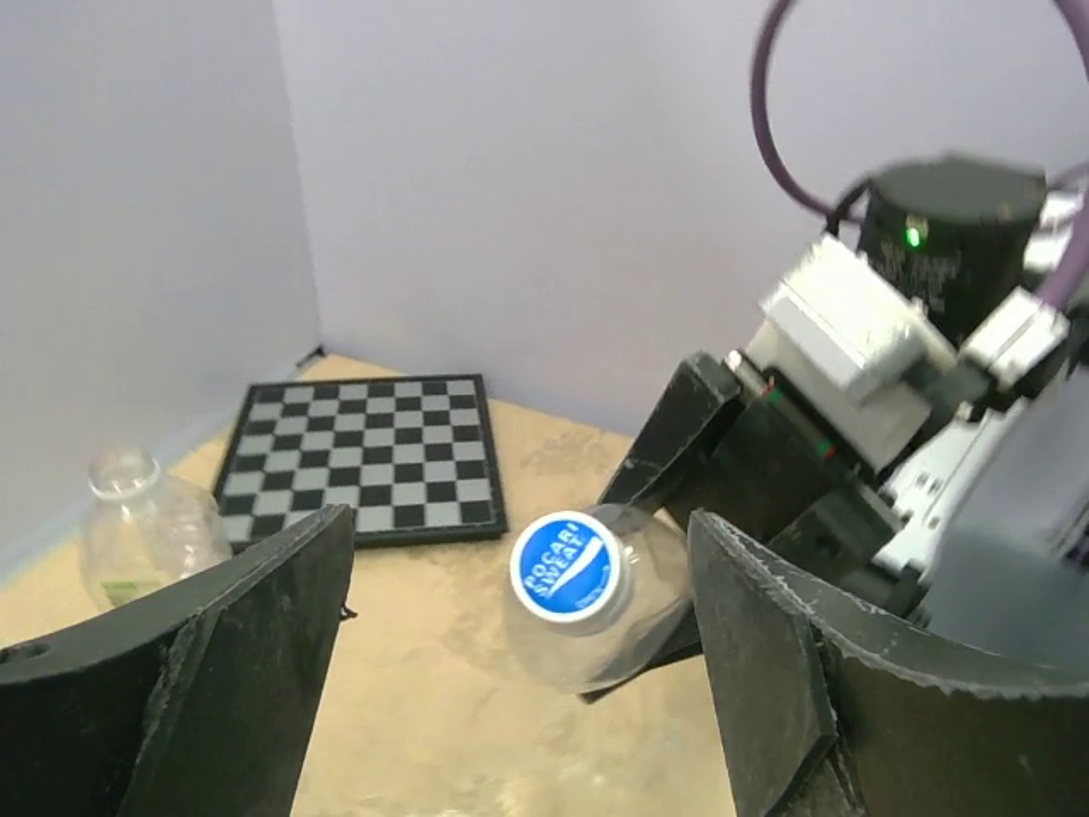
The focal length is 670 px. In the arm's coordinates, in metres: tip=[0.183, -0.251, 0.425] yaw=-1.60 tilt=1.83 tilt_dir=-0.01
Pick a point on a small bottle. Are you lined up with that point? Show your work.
Small bottle: at (599, 591)
Where the gripper would land if it went straight down: below the picture
Error right in the picture ≈ 0.021 m
Error up in the picture ≈ 0.004 m
Picture right, in the arm's axes = (cos(yaw), sin(yaw)) = (cos(-1.60), sin(-1.60)) = (-0.029, -1.000)
Picture up, in the arm's axes = (-sin(yaw), cos(yaw)) = (1.000, -0.029)
Move = error right × picture right + error up × picture up = 0.021 × (-0.029, -1.000) + 0.004 × (1.000, -0.029) = (0.003, -0.021) m
New position = tip + move = (0.183, -0.251) + (0.003, -0.021) = (0.186, -0.272) m
Distance to move = √(0.003² + (-0.021)²) = 0.021 m
Lined up (within 0.02 m)? 0.021 ≥ 0.02, so no
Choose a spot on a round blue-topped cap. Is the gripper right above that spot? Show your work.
Round blue-topped cap: at (565, 557)
Where the gripper would land if it went straight down: below the picture
Error right in the picture ≈ 0.013 m
Error up in the picture ≈ 0.011 m
Picture right, in the arm's axes = (cos(yaw), sin(yaw)) = (cos(-1.60), sin(-1.60)) = (-0.029, -1.000)
Picture up, in the arm's axes = (-sin(yaw), cos(yaw)) = (1.000, -0.029)
Move = error right × picture right + error up × picture up = 0.013 × (-0.029, -1.000) + 0.011 × (1.000, -0.029) = (0.011, -0.013) m
New position = tip + move = (0.183, -0.251) + (0.011, -0.013) = (0.194, -0.264) m
Distance to move = √(0.011² + (-0.013)²) = 0.017 m
Lined up (within 0.02 m)? 0.017 < 0.02, so yes
